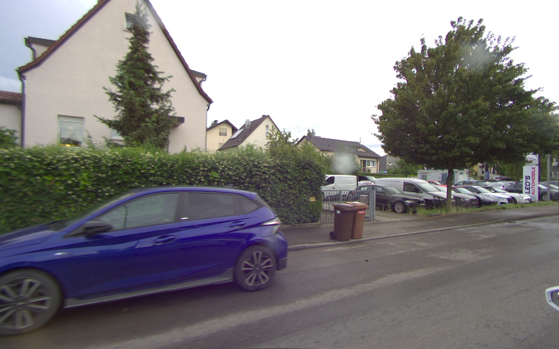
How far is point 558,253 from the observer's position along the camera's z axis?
6.25 m

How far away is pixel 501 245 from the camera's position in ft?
22.6

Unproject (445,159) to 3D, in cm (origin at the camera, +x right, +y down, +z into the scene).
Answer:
(800, -80, 1401)

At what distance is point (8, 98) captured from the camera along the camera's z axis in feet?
38.6

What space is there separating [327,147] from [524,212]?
36.3 meters

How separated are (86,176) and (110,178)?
17.2 inches

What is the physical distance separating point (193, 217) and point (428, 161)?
14.1 m

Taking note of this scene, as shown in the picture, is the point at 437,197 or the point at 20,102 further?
the point at 437,197

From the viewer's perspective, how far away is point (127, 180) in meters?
6.53

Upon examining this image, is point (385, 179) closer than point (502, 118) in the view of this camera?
No

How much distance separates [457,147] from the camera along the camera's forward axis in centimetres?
1201

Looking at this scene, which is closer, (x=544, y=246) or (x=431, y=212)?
(x=544, y=246)

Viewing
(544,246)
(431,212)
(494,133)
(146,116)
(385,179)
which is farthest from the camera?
(385,179)

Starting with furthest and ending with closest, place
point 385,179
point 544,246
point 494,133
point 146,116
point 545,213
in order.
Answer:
point 385,179, point 545,213, point 494,133, point 146,116, point 544,246

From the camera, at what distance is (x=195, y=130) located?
15515mm

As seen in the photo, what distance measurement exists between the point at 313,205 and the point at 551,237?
21.8 ft

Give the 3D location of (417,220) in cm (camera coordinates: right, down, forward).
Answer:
(507, 157, 1067)

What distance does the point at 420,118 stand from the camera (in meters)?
11.7

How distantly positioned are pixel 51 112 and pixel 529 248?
17.2 m

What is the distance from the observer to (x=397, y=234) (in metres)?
8.27

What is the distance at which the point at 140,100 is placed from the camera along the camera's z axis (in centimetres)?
849

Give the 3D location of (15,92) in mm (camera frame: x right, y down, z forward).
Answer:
(-12288, -3734, 13257)

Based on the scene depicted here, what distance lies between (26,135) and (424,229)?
15.7m
